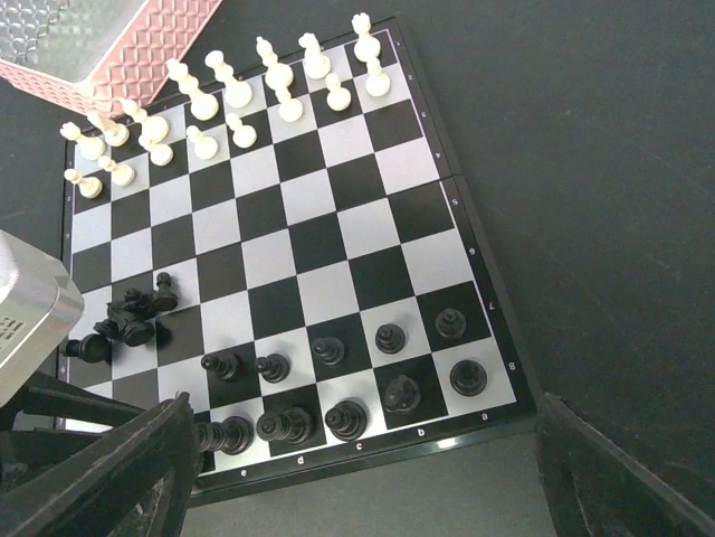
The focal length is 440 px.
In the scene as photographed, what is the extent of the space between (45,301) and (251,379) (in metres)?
0.132

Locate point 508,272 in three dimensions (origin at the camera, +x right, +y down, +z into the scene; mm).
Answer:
(87, 2, 244)

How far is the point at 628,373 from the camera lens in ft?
0.704

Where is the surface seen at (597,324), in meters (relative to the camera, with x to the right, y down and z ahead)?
(0.127, 0.029, 0.225)

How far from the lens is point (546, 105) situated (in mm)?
273

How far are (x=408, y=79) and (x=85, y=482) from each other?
0.282 meters

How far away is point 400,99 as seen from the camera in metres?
0.281

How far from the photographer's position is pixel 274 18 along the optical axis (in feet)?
1.167

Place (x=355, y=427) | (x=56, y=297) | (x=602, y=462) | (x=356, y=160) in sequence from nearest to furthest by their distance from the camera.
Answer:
(x=602, y=462)
(x=56, y=297)
(x=355, y=427)
(x=356, y=160)

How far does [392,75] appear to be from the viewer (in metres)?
0.288

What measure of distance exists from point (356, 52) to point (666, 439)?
0.931ft

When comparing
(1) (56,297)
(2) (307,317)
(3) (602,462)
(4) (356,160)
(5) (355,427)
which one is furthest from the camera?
(4) (356,160)

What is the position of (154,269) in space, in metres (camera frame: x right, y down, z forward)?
(-0.128, 0.000, 0.281)

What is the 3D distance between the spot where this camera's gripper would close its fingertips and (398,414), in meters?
0.130

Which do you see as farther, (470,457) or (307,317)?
(307,317)

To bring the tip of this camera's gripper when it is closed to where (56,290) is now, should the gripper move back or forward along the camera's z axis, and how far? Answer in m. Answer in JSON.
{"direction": "forward", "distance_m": 0.034}

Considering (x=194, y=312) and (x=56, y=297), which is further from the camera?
(x=194, y=312)

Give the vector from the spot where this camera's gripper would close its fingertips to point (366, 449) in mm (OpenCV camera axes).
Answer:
(4, 56, 121)

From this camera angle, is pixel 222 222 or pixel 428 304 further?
pixel 222 222

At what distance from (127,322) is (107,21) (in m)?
0.315

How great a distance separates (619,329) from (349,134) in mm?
191

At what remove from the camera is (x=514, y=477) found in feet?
0.694

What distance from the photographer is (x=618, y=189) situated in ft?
0.805

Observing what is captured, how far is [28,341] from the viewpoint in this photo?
0.126m

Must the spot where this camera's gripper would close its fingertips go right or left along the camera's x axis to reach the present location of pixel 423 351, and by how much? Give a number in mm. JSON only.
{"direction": "right", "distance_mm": 34}

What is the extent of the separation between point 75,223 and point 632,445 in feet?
1.148

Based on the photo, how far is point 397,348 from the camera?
22.5 cm
